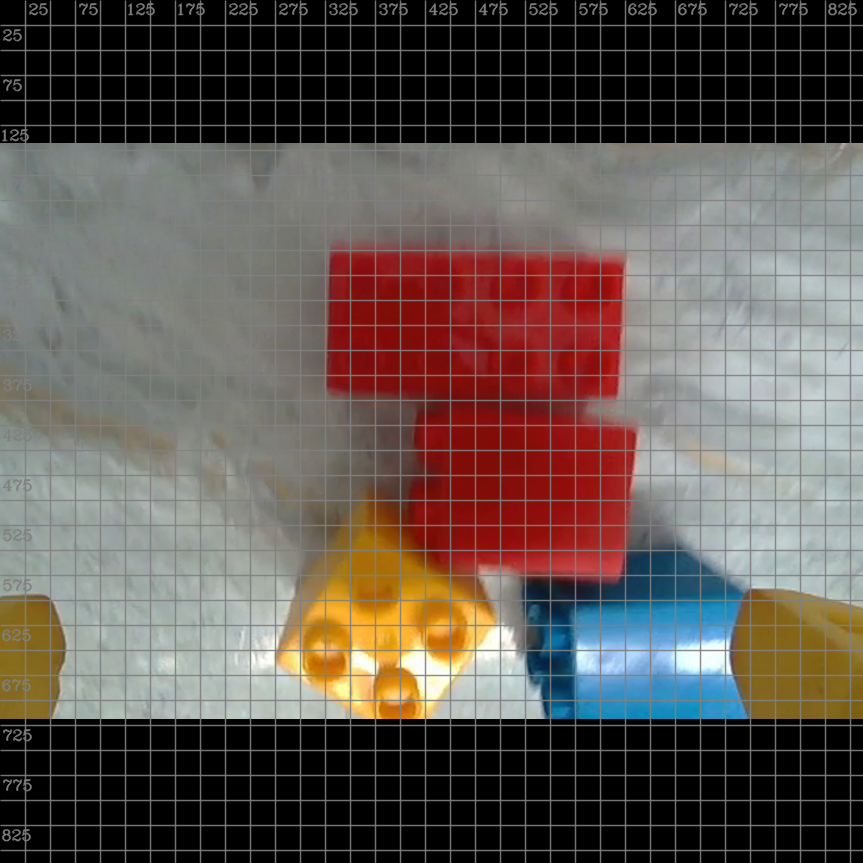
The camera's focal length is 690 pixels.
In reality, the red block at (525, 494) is 4.4 centimetres wide.
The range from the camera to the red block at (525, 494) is 13.8 centimetres.
